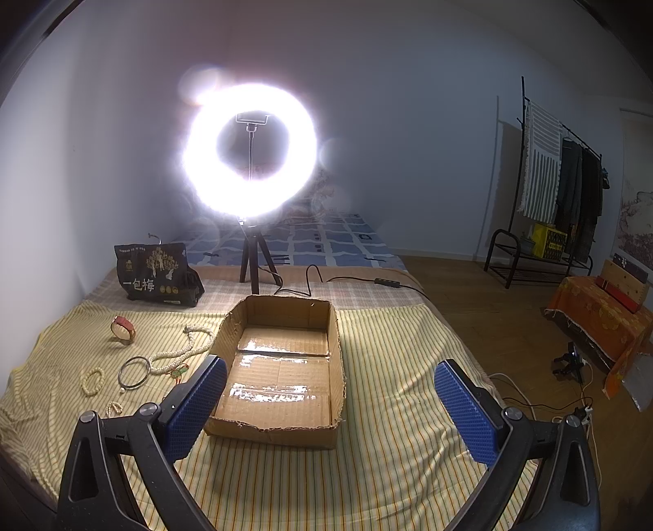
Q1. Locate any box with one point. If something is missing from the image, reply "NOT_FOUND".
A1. (282, 367)

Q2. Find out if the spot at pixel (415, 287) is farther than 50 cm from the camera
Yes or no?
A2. Yes

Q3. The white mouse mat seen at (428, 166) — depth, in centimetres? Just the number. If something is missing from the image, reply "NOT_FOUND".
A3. NOT_FOUND

